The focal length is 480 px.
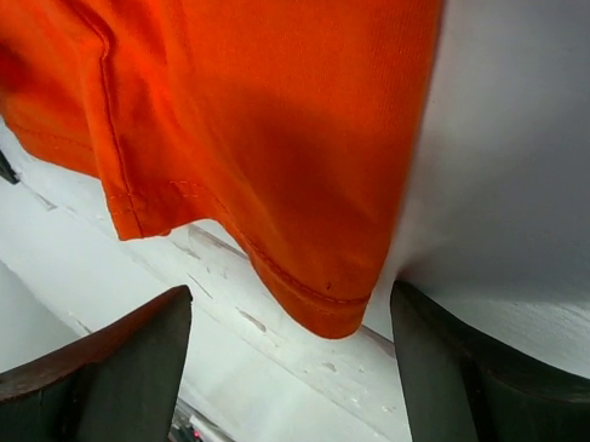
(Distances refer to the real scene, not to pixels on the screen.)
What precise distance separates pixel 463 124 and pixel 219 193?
0.09 meters

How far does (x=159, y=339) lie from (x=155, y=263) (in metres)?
0.18

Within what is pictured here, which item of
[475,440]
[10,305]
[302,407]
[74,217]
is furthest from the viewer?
[10,305]

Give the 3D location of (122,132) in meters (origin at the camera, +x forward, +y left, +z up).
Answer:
(0.158, 0.056, 0.029)

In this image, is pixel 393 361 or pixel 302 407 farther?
pixel 302 407

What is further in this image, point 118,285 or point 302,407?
point 118,285

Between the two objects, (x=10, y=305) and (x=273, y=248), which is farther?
(x=10, y=305)

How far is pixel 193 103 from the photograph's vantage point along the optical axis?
134 mm

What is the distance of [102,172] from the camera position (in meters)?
0.17

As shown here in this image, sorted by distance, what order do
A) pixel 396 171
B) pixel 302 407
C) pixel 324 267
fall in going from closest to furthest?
1. pixel 396 171
2. pixel 324 267
3. pixel 302 407

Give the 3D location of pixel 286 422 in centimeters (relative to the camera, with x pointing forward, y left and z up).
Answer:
(35.8, 0.6, -15.2)

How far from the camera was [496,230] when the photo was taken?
10.9 cm

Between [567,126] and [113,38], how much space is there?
0.392 ft

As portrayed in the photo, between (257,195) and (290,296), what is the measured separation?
3.5 cm

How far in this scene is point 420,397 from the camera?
0.371ft

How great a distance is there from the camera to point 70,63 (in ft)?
0.58

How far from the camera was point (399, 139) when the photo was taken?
0.10 meters

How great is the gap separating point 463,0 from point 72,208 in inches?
12.45

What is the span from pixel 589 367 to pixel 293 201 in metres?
0.09

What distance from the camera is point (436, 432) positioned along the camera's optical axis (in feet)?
0.32

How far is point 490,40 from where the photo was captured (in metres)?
0.08

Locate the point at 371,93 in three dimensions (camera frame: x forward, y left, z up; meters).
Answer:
(0.100, -0.016, 0.027)

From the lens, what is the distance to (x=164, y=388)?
0.393 ft
